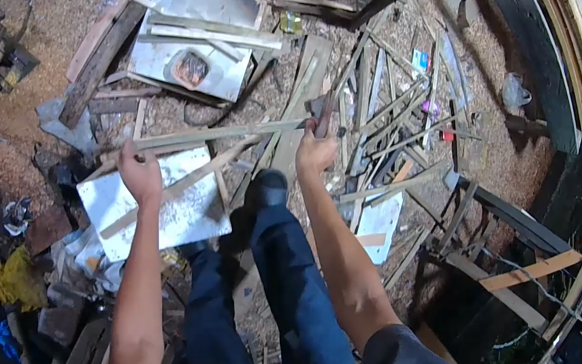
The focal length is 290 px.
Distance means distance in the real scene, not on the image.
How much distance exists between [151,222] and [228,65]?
50.1 cm

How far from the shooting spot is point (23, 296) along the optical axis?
2.249 feet

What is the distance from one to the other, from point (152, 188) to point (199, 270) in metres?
0.535

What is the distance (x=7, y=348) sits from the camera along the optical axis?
0.534m

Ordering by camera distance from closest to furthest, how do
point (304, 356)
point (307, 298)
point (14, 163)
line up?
point (304, 356) → point (307, 298) → point (14, 163)

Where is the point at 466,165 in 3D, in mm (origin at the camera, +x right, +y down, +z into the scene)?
(929, -67, 1300)

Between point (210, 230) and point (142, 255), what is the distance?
1.106 ft

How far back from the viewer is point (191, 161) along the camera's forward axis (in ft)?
2.074

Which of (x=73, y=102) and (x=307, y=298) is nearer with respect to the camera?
(x=307, y=298)

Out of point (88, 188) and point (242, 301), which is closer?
point (88, 188)

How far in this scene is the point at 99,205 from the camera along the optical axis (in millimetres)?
574

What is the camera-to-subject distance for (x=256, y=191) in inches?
39.72

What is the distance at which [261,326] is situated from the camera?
1.254m

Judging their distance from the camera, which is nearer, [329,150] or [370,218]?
[329,150]

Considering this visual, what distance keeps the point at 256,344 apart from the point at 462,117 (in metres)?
1.502

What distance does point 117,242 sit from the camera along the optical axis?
2.034ft

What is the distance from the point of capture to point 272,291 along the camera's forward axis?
2.465 ft

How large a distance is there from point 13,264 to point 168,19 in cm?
110.0

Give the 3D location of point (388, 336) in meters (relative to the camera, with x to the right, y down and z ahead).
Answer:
(0.115, 0.165, 0.269)

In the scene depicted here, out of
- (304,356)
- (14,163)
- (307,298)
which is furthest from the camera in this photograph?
(14,163)

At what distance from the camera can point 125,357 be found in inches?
9.18

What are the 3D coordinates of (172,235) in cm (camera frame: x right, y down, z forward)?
(-29.1, 13.7, 66.5)

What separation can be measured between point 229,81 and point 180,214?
1.237ft
